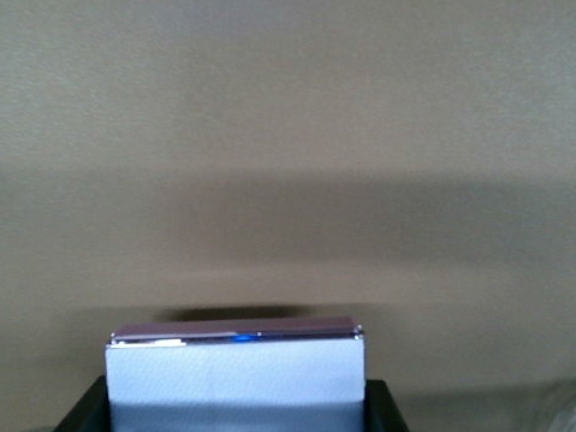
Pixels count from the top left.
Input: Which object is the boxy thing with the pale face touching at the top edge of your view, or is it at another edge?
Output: Bottom
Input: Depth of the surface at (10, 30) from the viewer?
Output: Close to 14.8 centimeters.
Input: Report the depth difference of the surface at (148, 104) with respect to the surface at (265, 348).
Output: 2.6 centimeters, approximately.
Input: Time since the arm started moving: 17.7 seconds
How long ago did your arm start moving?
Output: My arm started moving 17.7 seconds ago.
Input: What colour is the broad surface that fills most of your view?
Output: Brown
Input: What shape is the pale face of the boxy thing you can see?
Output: Roughly a rectangle
